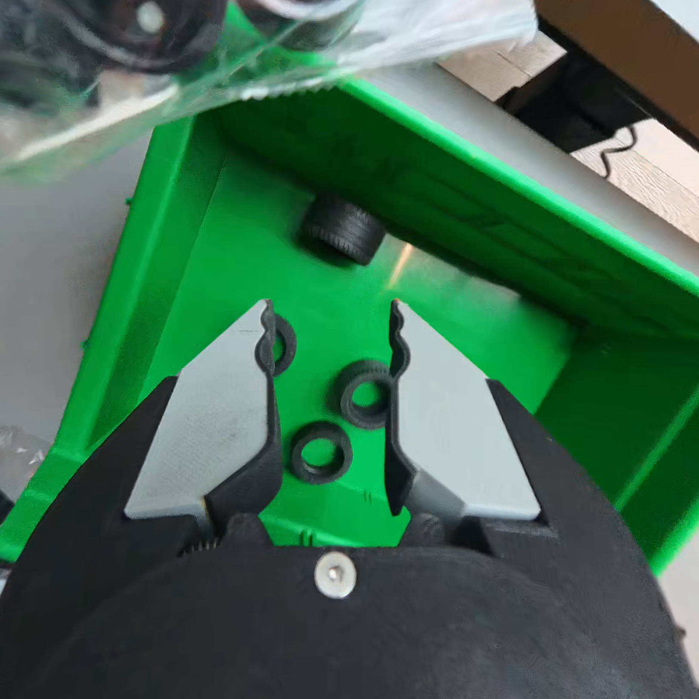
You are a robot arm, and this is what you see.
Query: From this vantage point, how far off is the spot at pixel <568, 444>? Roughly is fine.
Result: approximately 9 inches
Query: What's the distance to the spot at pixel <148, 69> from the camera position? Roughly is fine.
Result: approximately 2 inches
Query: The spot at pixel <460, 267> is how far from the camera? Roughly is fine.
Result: approximately 9 inches
